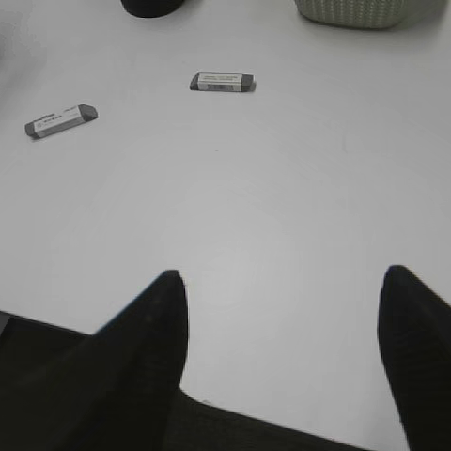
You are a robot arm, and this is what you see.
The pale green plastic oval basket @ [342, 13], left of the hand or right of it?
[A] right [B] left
[A]
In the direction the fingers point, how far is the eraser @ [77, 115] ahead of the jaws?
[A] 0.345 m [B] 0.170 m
[A]
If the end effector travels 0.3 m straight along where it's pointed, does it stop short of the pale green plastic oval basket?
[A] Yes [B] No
[A]
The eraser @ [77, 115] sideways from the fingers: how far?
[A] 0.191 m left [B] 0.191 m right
[A]
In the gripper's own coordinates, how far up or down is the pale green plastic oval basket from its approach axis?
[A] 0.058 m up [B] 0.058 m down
[A]
